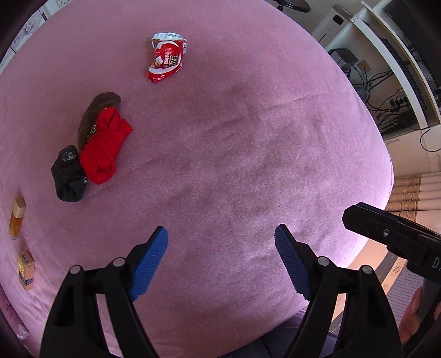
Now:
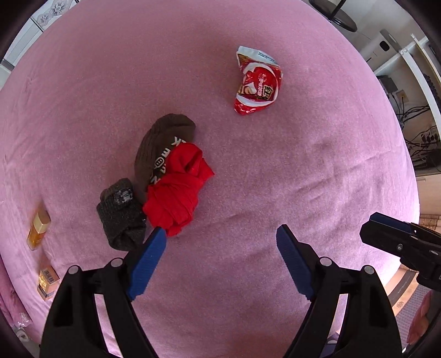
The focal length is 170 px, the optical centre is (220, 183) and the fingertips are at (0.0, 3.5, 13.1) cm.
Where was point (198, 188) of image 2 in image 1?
[119, 141]
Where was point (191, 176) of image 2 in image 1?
[112, 130]
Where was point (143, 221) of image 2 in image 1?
[81, 175]
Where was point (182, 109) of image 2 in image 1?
[111, 89]
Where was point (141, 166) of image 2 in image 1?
[81, 134]
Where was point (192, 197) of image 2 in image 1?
[111, 145]
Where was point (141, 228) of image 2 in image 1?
[79, 179]
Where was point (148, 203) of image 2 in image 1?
[82, 155]
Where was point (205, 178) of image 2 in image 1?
[126, 133]
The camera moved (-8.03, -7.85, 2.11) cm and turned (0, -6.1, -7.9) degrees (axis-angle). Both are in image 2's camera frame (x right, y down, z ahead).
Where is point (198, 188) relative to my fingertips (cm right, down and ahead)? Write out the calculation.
In image 1: (119, 141)
Lens distortion: too large to triangulate
Depth: about 17.8 cm
Right of the camera = (x - centre x) * depth / focal length = (198 - 220) * 17.8 / 170 = -2.3 cm
Down from the camera = (y - centre y) * depth / focal length = (188 - 183) * 17.8 / 170 = 0.5 cm
Offset = (right, down, depth) - fingertips = (-2.3, 0.5, 17.8) - (0.0, 3.5, 13.1) = (-2.3, -3.0, 4.7) cm
Between the fingers? no
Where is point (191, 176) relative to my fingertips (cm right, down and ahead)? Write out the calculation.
In image 1: (112, 130)
Lens distortion: too large to triangulate
Depth: about 17.1 cm
Right of the camera = (x - centre x) * depth / focal length = (191 - 220) * 17.1 / 170 = -2.9 cm
Down from the camera = (y - centre y) * depth / focal length = (176 - 183) * 17.1 / 170 = -0.7 cm
Offset = (right, down, depth) - fingertips = (-2.9, -0.7, 17.1) - (0.0, 3.5, 13.1) = (-2.9, -4.2, 4.0) cm
Between the fingers? no
